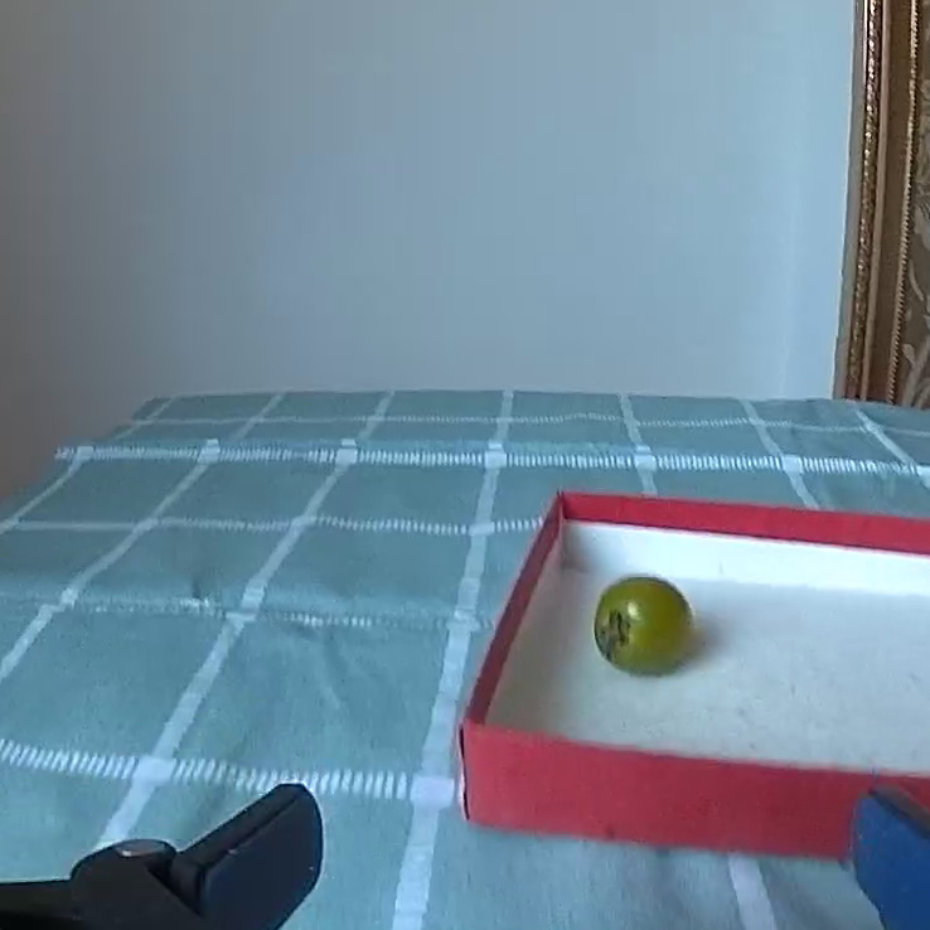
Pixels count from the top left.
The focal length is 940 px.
- Looking at the gripper camera image, is the green tomato at column 640, row 615 narrower than 6.7 cm? Return a boolean.
- True
- which way should the green tomato at column 640, row 615 move sideways to be horizontally centered in the image? one word please.
- Left.
